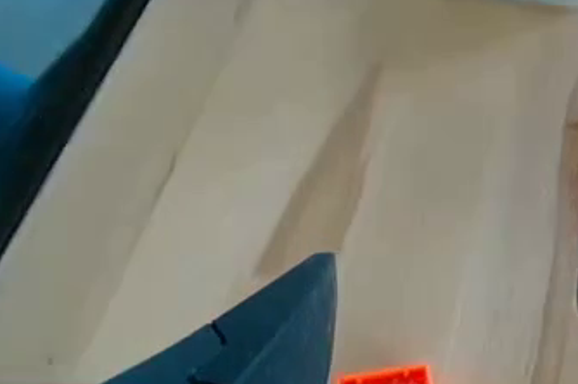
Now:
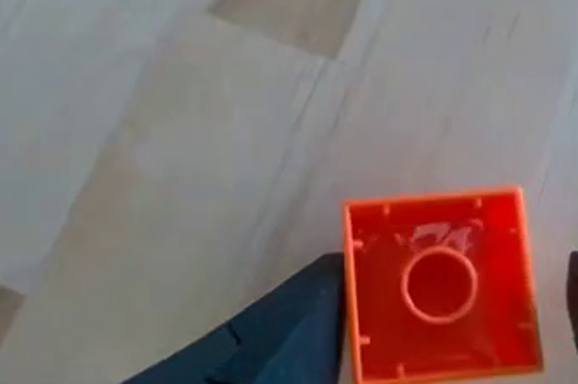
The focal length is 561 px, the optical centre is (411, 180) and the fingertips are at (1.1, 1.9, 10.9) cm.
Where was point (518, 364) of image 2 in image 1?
out of view
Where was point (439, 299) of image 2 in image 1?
out of view
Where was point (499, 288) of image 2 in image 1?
out of view
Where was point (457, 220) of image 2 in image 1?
out of view
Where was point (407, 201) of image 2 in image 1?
[370, 375]
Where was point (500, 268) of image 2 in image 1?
out of view
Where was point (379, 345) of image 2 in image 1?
out of view
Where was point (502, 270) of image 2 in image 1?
out of view
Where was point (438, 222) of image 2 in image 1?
out of view
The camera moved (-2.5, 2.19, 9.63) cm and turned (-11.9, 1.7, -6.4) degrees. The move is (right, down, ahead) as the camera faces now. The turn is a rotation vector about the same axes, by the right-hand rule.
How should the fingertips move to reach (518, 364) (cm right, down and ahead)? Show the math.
Match in image 1: out of view, so can't triangulate
Depth by eye ~ 9.3 cm
Right of the camera = (x - centre x) * depth / focal length = (518 - 411) * 9.3 / 561 = 1.8 cm
Down from the camera = (y - centre y) * depth / focal length = (364 - 180) * 9.3 / 561 = 3.1 cm
From the fingertips = (right, down, depth) - fingertips = (1.8, 3.1, 9.3) - (1.1, 1.9, 10.9) = (0.7, 1.2, -1.6) cm
Between the fingers? yes
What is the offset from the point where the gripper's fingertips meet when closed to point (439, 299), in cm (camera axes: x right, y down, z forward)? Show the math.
Match in image 1: out of view, so can't triangulate
Depth by eye ~ 9.6 cm
Right of the camera = (x - centre x) * depth / focal length = (439 - 411) * 9.6 / 561 = 0.5 cm
Down from the camera = (y - centre y) * depth / focal length = (299 - 180) * 9.6 / 561 = 2.0 cm
From the fingertips = (right, down, depth) - fingertips = (0.5, 2.0, 9.6) - (1.1, 1.9, 10.9) = (-0.6, 0.1, -1.3) cm
Between the fingers? yes
